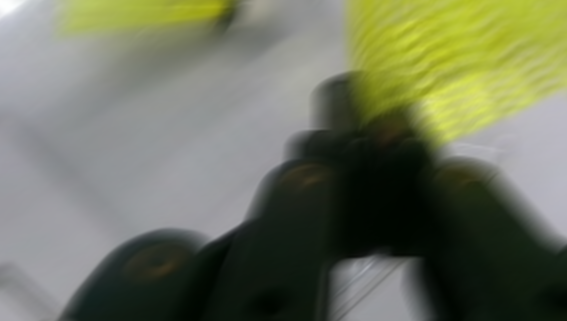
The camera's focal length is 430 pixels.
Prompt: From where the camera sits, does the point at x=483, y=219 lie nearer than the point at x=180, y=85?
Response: yes

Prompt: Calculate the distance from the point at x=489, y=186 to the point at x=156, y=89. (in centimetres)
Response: approximately 17.0cm

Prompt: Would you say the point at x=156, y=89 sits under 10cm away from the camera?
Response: no

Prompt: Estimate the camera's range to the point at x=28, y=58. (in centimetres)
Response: approximately 20.0cm

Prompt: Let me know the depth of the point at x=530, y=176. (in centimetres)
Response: approximately 24.0cm

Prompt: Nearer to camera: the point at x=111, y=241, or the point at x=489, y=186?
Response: the point at x=489, y=186

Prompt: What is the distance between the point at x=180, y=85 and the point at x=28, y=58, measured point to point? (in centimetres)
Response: approximately 6.4cm

